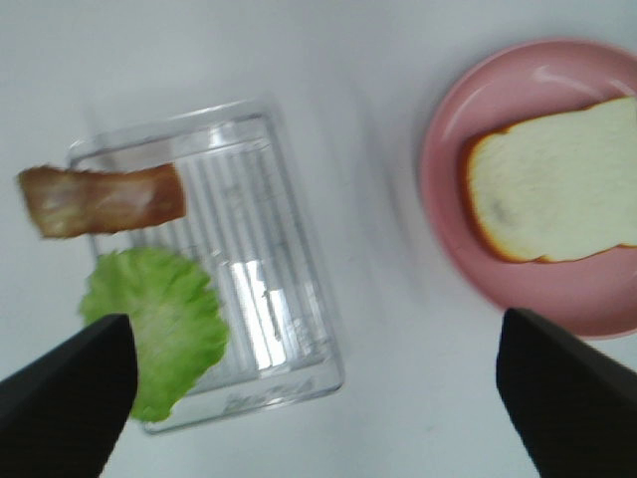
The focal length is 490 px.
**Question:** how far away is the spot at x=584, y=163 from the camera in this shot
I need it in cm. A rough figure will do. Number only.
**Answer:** 33

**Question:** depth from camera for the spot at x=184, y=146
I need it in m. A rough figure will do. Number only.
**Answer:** 0.36

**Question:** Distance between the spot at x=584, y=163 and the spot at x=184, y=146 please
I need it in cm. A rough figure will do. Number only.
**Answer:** 27

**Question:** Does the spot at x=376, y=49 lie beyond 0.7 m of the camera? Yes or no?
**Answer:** No.

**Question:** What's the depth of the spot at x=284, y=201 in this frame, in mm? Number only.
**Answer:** 355

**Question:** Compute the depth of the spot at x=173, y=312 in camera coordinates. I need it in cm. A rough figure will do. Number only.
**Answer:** 31

